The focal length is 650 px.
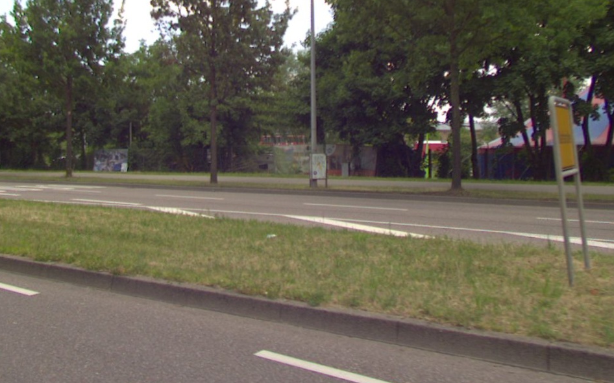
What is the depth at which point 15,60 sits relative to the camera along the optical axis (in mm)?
31262

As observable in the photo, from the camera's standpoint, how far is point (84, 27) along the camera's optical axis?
95.6 ft

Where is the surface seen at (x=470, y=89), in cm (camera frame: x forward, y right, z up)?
(2973, 718, 447)

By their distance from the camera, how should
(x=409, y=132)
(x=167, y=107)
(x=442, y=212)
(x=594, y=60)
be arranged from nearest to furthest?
(x=442, y=212), (x=594, y=60), (x=409, y=132), (x=167, y=107)

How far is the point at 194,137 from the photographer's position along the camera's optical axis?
37.5 m

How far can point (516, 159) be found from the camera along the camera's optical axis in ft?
106

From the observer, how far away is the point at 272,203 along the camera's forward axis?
53.5 ft

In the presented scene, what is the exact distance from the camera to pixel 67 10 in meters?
31.1

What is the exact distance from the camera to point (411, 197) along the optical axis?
18825 mm

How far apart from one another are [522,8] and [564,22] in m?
1.38

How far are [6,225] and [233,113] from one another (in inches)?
1220

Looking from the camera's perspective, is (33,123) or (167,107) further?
(33,123)

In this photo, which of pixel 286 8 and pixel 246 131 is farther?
pixel 246 131

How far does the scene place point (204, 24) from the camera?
87.5 ft

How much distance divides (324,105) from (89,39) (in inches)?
520

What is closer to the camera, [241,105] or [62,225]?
[62,225]

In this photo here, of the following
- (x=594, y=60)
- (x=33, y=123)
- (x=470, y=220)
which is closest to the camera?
(x=470, y=220)

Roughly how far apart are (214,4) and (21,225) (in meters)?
17.0

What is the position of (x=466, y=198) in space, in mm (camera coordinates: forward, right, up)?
(18108, 4199, -158)

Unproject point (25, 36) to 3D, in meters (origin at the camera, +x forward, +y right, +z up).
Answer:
(29.55, -13.62, 7.27)

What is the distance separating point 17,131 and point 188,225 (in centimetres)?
4278

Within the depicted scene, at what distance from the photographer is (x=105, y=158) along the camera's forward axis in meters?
45.8

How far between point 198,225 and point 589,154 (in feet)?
81.5
